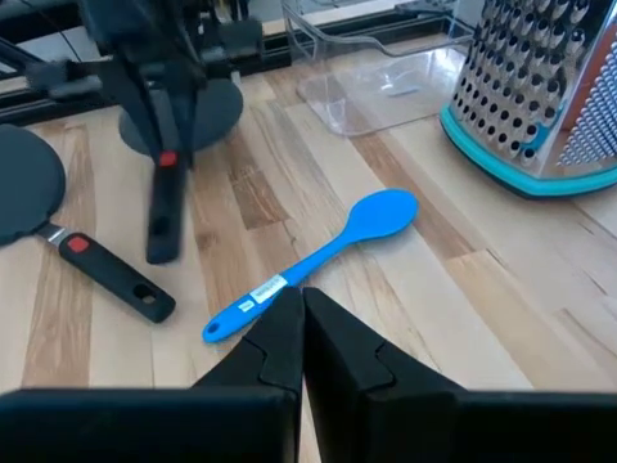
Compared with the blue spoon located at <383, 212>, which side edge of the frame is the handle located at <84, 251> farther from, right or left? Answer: right
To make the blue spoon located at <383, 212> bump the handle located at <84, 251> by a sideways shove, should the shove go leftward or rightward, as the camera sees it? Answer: leftward
